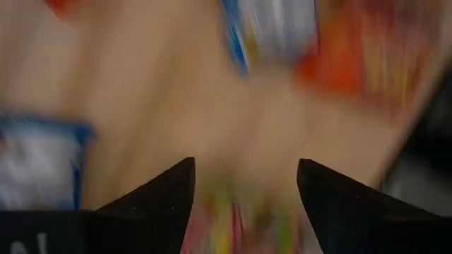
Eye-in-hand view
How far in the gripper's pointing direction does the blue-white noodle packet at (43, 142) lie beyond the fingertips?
Something like 117mm.
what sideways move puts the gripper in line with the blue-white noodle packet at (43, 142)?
Maybe 200mm to the left.
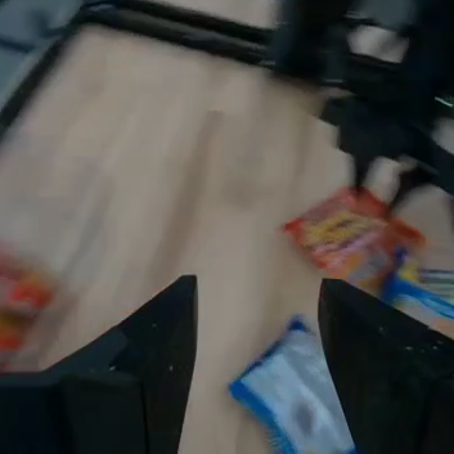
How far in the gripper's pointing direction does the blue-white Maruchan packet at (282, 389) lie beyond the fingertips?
Something like 222mm.
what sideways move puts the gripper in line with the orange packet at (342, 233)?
Maybe 132mm to the right.
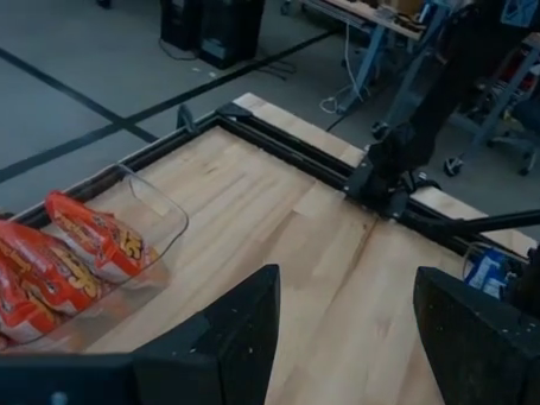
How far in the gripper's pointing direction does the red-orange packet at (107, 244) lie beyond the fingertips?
Something like 291mm.
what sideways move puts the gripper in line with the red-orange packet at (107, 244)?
Maybe 242mm to the left.
